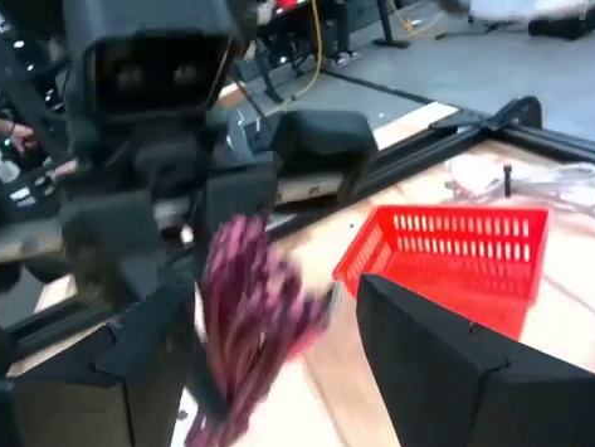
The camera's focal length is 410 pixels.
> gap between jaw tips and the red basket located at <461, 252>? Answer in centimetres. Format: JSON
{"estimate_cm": 34.1}
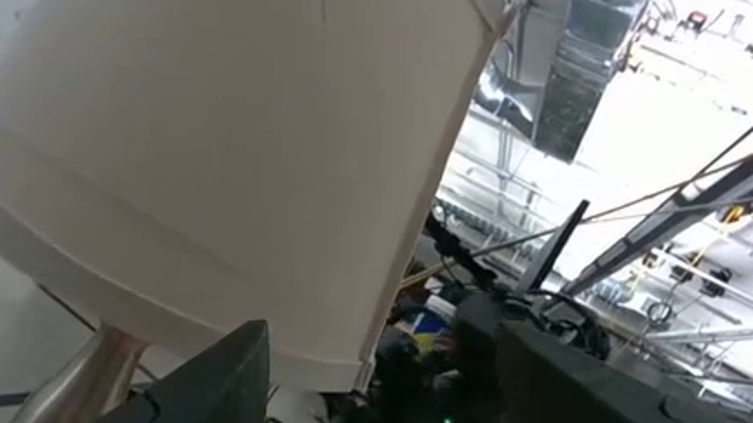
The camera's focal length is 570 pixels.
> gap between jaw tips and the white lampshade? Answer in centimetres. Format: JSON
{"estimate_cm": 12.9}
